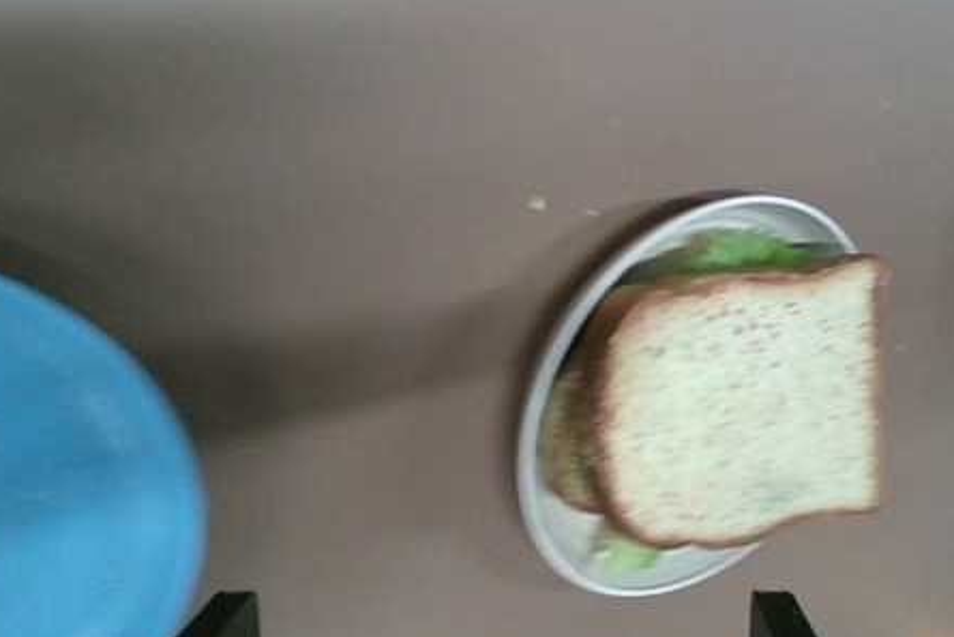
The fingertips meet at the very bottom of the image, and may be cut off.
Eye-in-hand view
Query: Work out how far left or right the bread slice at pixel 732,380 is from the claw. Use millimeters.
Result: Right by 81 mm
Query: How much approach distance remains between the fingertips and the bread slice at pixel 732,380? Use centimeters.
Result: 18.1 cm
